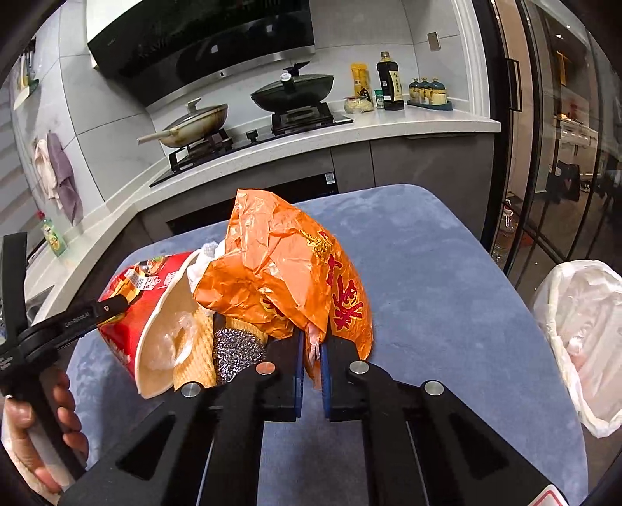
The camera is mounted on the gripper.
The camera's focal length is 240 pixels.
Query: Compared with the orange plastic bag located at (287, 264), is point (469, 206) closer to the camera? True or false?
Result: false
Query: Check: point (324, 59) nearer than 50 cm to camera? True or false?
Result: false
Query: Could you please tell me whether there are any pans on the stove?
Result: Yes, there are pans on the stove.
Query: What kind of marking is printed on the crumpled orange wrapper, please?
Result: Red and gold characters
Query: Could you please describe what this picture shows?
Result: A black gripper is reaching toward a pile of crumpled packaging and other items on a blue-grey table, with a kitchen counter and stove in the background.
